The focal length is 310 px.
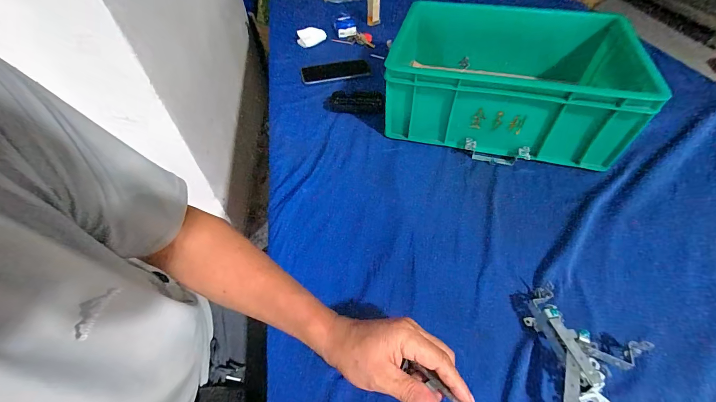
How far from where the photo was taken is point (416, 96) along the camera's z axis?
524 millimetres

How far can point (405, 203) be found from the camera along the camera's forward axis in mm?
513

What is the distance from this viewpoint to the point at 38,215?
0.190 metres

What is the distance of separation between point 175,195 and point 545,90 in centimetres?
50.8

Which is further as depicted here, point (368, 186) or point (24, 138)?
point (368, 186)

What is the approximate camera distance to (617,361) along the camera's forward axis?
0.329 m

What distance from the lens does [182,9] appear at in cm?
118.0

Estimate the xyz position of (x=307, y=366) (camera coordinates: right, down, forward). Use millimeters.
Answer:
(-59, 194, 367)

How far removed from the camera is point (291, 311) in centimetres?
33.8

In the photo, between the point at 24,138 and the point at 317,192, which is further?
the point at 317,192

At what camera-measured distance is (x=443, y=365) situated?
0.934ft

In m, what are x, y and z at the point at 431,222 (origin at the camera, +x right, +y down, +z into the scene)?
(0.115, 0.034, 0.490)

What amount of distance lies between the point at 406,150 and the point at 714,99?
0.650m

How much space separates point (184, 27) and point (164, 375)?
134.2 centimetres

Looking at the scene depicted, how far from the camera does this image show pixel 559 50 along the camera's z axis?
69.0 cm

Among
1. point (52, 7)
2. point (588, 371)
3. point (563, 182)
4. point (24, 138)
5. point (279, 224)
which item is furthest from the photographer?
point (52, 7)

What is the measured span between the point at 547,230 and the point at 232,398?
1.588 feet

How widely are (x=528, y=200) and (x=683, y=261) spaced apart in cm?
20.2

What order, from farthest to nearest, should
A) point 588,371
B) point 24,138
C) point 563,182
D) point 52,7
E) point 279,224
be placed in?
1. point 52,7
2. point 563,182
3. point 279,224
4. point 588,371
5. point 24,138

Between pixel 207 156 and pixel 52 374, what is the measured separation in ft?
3.891

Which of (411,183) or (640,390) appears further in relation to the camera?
(411,183)

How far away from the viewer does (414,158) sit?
1.844ft

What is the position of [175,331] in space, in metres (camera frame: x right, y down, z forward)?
(-0.193, 0.139, 0.331)
